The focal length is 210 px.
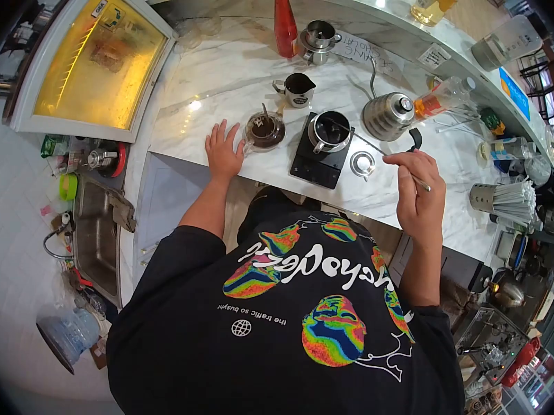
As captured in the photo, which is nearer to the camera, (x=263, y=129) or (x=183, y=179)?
(x=263, y=129)

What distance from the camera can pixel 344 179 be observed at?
0.568m

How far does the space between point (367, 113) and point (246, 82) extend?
1.216 feet

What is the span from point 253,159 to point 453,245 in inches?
29.32

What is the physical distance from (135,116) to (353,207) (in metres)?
0.758

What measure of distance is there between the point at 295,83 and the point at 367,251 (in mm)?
421

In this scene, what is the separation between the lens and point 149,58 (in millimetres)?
477

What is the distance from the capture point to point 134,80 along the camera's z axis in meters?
0.466

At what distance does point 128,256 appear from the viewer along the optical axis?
67.5 centimetres

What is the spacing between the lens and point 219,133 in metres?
0.566

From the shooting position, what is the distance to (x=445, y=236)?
0.554m

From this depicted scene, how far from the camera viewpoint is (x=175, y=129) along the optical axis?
603 mm

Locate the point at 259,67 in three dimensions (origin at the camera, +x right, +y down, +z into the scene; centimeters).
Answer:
(-5.5, -43.5, 55.5)

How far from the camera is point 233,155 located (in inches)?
22.23

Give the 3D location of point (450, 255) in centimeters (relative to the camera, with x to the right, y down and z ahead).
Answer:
(84.7, 22.5, 76.6)

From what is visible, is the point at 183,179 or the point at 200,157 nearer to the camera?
the point at 200,157

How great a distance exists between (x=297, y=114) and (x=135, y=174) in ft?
1.910

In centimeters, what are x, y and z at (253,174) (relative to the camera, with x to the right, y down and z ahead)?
(-6.6, -9.4, 59.2)

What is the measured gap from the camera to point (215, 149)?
0.564 metres

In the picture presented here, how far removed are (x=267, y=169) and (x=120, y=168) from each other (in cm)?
54.5
